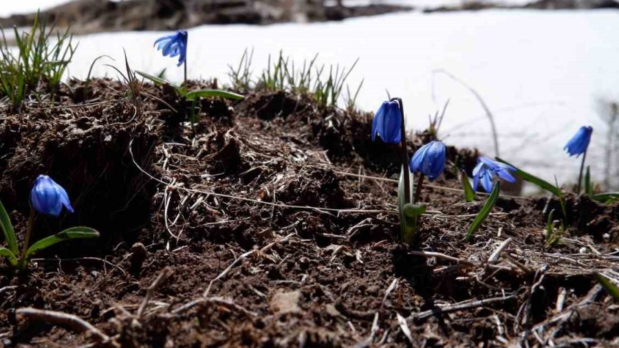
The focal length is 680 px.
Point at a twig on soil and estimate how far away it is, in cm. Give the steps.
Location: (460, 306)
Opposite edges: (408, 316), (515, 296)
Apparent size = sqrt((515 - 408)^2 + (316 - 296)^2) = 109 px
Actual size ≈ 6.1 cm
Depth = focal length * actual size / apparent size = 680 * 6.1 / 109 = 38.1 cm
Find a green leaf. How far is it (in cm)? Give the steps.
Location: (408, 208)
Opposite edges: (404, 164), (410, 244)
Apparent size = sqrt((410 - 404)^2 + (244 - 164)^2) = 80 px
Actual size ≈ 4.9 cm
Depth = focal length * actual size / apparent size = 680 * 4.9 / 80 = 41.7 cm
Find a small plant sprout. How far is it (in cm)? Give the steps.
Location: (405, 194)
Opposite edges: (388, 100), (414, 241)
Apparent size = sqrt((414 - 388)^2 + (241 - 100)^2) = 143 px
Actual size ≈ 9.4 cm
Depth = focal length * actual size / apparent size = 680 * 9.4 / 143 = 44.7 cm
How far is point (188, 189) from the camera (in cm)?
47.2
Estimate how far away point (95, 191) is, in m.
0.465
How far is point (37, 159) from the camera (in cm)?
46.4
